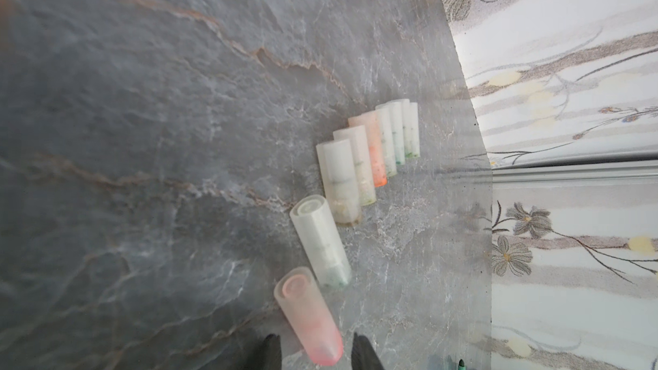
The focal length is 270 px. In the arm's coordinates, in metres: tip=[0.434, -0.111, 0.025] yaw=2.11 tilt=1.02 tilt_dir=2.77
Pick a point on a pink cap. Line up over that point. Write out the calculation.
Pink cap: pixel (309, 317)
Going straight down, the gripper lands at: (281, 337)
Offset right in the picture ≈ 0.006 m
Offset up in the picture ≈ 0.007 m
Picture right, in the arm's axes = (cos(yaw), sin(yaw)) = (cos(2.11), sin(2.11)) = (-0.513, 0.858)
Picture up, in the arm's axes = (-sin(yaw), cos(yaw)) = (-0.858, -0.513)
Move = offset right · picture right + offset up · picture up = 0.006 · (-0.513, 0.858) + 0.007 · (-0.858, -0.513) = (-0.009, 0.002) m
New position = tip + move = (0.434, -0.111) + (-0.009, 0.002) = (0.425, -0.109) m
Length of the move = √((-0.009)² + 0.002²) = 0.009 m
Lined up before the move (within 0.02 m)? 0.009 < 0.02, so yes
